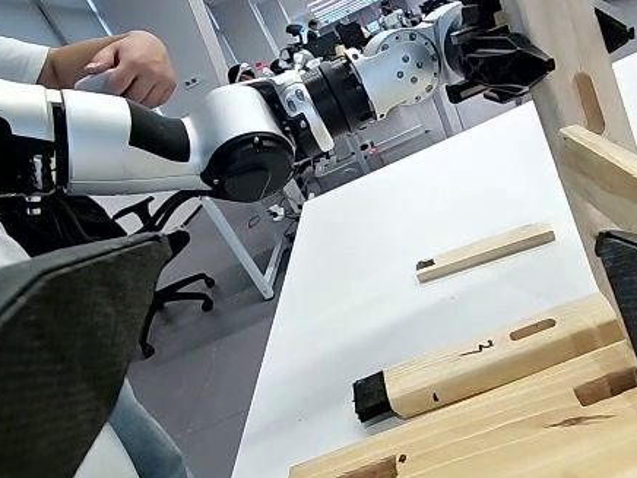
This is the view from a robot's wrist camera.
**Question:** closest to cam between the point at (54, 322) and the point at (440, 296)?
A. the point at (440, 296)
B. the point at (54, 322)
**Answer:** B

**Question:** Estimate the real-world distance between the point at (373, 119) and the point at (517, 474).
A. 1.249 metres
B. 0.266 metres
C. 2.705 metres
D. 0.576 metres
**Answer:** B

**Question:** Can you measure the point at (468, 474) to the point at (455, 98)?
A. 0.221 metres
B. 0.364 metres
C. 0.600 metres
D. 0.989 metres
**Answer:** A

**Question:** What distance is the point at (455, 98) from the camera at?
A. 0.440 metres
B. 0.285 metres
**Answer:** B

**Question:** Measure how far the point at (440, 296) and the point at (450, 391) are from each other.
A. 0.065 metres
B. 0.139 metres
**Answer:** B

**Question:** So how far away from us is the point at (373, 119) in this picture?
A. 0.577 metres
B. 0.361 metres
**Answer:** B

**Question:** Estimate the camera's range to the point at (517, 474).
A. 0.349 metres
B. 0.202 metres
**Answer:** B

